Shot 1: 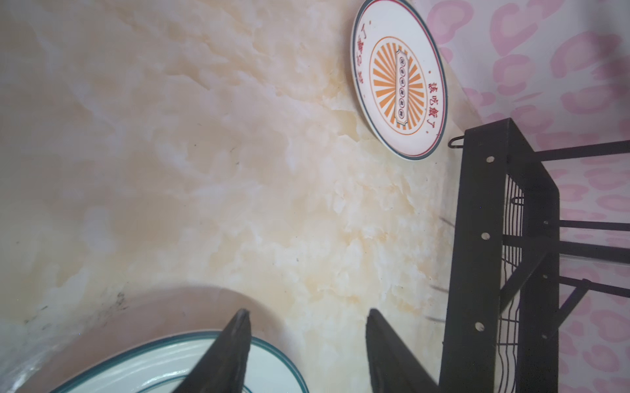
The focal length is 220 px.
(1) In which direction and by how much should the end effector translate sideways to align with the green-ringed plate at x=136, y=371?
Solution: Left: 8.9 cm
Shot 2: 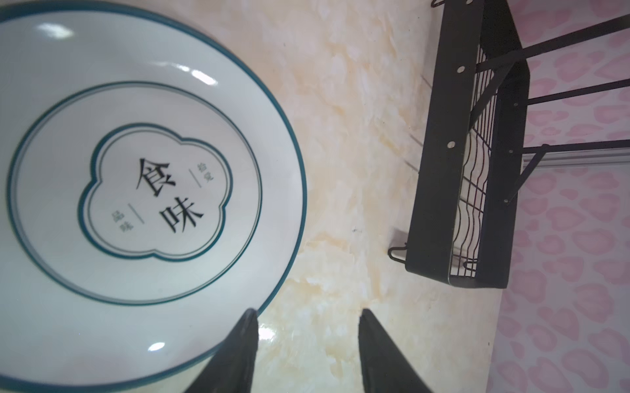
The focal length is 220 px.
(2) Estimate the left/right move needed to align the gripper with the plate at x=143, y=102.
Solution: Left: 9.8 cm
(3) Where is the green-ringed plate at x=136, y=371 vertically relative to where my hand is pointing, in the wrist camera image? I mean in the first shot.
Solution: Down: 4.2 cm
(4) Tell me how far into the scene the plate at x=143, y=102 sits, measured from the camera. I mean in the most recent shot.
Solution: 13.5 cm
